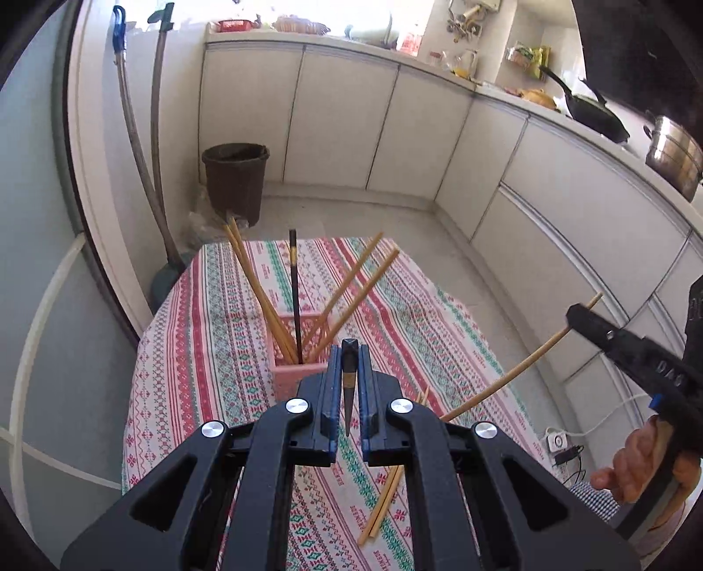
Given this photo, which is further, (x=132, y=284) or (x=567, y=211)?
(x=567, y=211)

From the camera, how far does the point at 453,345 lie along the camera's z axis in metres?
0.458

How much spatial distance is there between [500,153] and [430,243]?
53.0cm

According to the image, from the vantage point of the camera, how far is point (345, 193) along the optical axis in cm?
127.0

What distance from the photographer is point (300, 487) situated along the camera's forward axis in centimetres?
24.8

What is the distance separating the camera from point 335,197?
1278mm

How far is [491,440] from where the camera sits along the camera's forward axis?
0.198 ft

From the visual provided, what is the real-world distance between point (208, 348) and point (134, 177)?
0.476 meters

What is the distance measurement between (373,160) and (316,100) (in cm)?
39.1

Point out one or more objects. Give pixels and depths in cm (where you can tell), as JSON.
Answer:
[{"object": "pink holder", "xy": [293, 369], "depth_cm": 26.0}, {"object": "power strip", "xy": [556, 439], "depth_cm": 54.1}, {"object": "black chopstick", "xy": [348, 387]}, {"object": "patterned tablecloth", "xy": [211, 352], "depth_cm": 34.8}, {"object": "dark bin", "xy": [236, 176], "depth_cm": 80.5}]

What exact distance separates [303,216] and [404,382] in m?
0.930

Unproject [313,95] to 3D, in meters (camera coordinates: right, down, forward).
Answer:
(-0.153, -0.773, 0.883)

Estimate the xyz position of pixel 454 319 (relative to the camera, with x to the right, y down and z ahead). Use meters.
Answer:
(0.203, 0.063, 0.506)

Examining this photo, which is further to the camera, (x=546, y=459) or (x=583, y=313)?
(x=546, y=459)

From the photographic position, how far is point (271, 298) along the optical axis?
441 mm

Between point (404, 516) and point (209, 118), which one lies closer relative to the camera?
point (404, 516)

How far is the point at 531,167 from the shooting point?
750 mm

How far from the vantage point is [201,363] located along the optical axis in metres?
0.330
